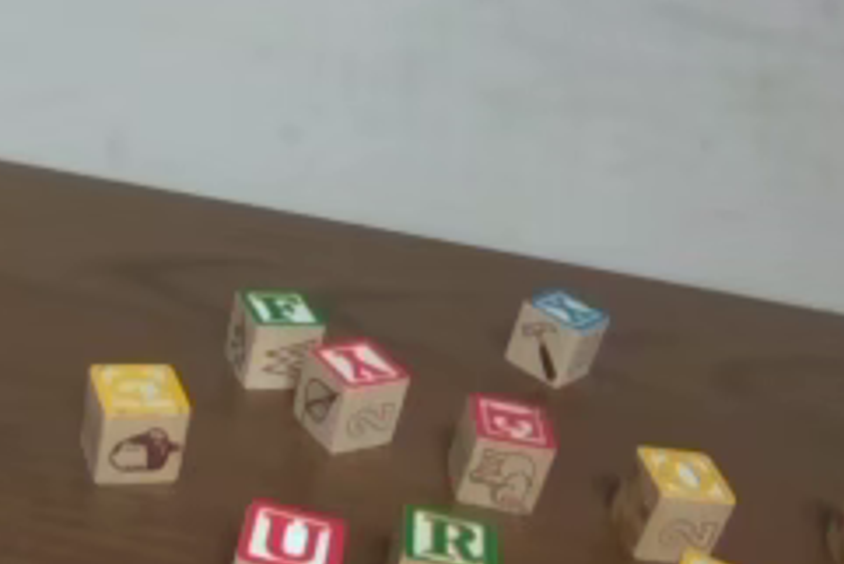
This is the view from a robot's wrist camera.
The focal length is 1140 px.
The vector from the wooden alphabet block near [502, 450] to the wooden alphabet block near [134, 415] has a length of 13 cm.
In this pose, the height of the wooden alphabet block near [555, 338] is 3 cm.
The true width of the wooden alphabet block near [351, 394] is 4 cm.
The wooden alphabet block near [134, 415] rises 3 cm from the tabletop.
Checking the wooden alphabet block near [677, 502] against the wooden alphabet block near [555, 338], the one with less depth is the wooden alphabet block near [677, 502].
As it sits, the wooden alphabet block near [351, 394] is 3 cm tall.
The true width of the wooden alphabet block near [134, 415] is 3 cm.
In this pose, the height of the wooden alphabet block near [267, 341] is 3 cm.
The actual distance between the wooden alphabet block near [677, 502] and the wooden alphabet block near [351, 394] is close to 12 cm.
